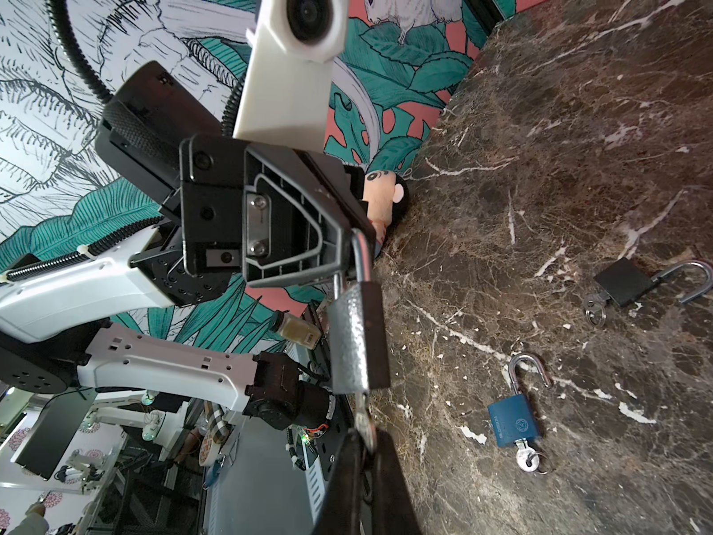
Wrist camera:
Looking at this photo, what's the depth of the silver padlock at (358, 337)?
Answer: Maybe 85 mm.
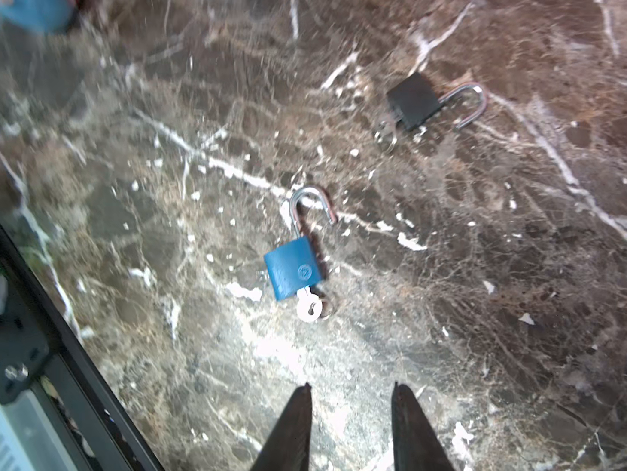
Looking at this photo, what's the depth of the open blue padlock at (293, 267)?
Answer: Maybe 213 mm.
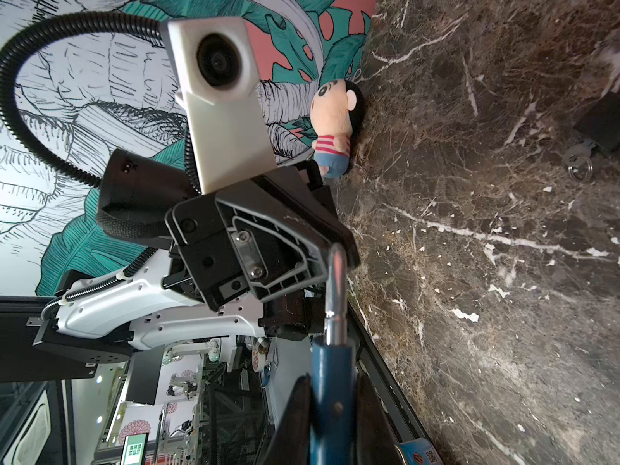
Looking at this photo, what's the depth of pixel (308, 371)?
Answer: Maybe 587 mm.
